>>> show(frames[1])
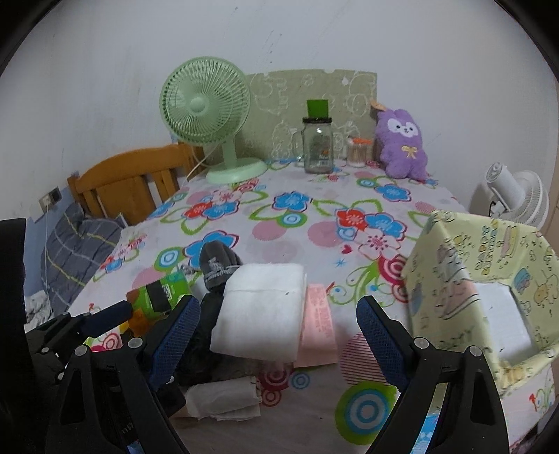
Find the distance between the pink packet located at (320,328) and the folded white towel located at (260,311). My estimate is 6 cm.
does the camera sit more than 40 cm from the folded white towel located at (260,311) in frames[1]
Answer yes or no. no
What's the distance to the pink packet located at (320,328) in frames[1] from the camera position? It's 18 cm away.
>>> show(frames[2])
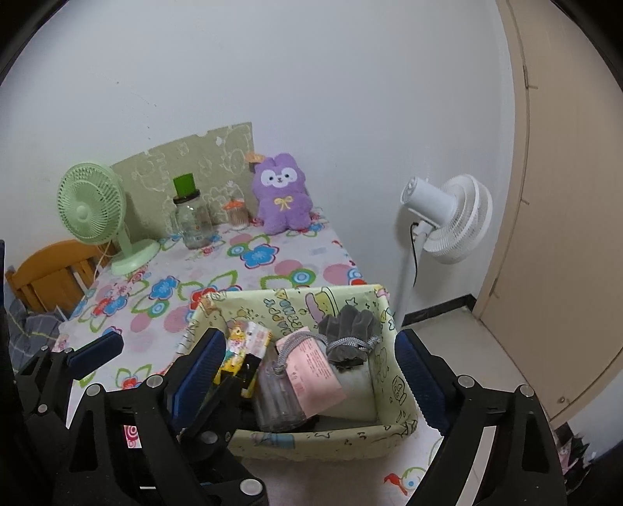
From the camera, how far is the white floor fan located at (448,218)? Roughly 59 cm.
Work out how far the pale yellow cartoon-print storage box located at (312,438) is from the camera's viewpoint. It's 12 cm away.
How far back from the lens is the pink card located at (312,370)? 20 cm from the camera.
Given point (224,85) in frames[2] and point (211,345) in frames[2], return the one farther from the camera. It would be point (224,85) in frames[2].
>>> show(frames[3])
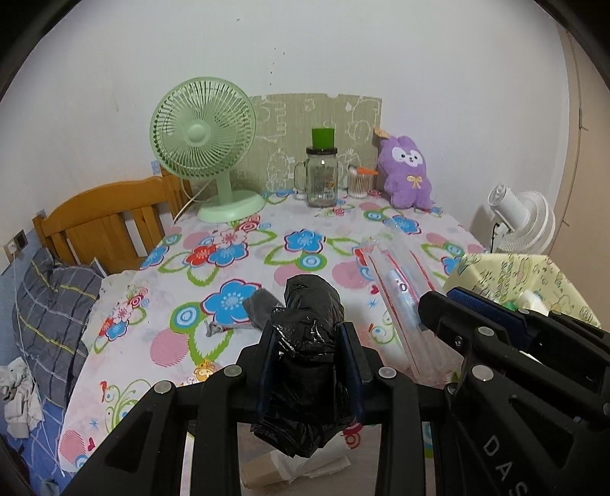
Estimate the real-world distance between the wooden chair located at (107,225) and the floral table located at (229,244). Around 61 cm.
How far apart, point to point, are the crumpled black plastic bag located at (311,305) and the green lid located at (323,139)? ~45 cm
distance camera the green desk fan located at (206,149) Somewhere near 36 cm.
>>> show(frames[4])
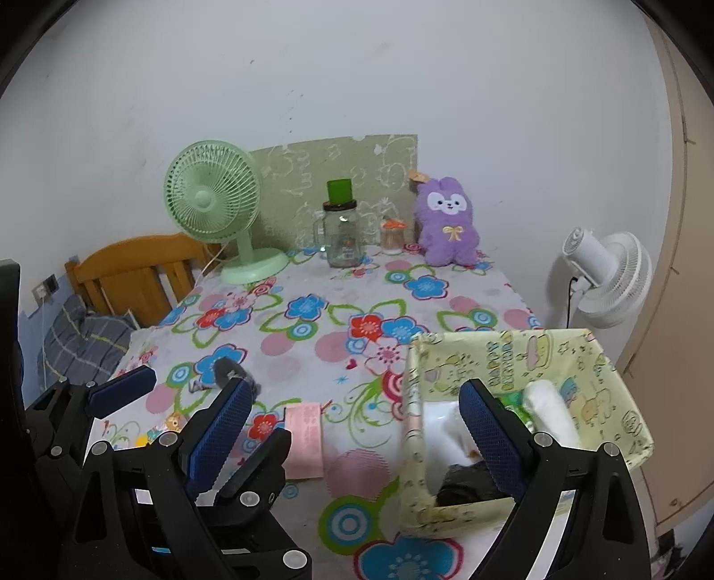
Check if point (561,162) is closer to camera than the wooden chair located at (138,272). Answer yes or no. yes
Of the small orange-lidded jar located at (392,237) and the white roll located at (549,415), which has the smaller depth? Pretty sure it's the white roll.
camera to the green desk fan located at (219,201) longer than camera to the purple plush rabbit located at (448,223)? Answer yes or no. no
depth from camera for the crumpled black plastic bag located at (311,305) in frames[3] About 12 cm.
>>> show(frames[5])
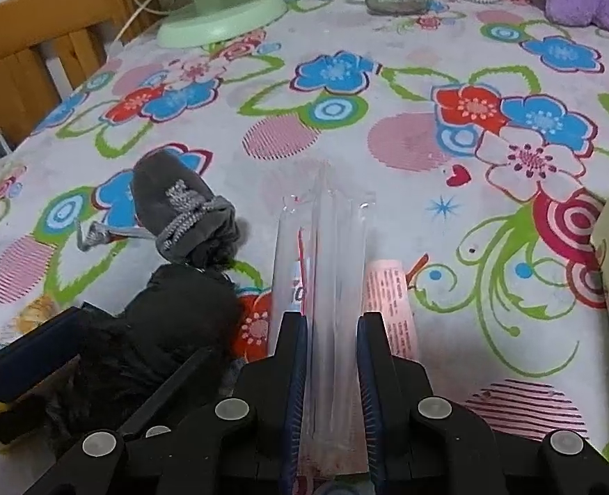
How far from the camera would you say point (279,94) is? Looks like 32 cm.
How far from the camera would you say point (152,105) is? I'd estimate 35 cm.
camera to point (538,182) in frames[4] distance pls The depth is 57 cm.
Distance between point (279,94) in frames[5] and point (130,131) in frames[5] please About 13 cm, straight-line.
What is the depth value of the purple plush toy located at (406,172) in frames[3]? Estimated at 52 cm.
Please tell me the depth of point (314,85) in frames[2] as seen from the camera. Approximately 52 cm.
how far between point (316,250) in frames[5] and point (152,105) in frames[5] roughly 28 cm
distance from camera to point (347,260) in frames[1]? Somewhere near 26 cm.
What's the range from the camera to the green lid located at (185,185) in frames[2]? 49 cm.
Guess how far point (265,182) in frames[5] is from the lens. 25 cm or so.
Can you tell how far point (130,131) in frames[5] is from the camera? It's roughly 33 cm from the lens.
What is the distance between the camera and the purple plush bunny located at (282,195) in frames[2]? About 55 cm from the camera.
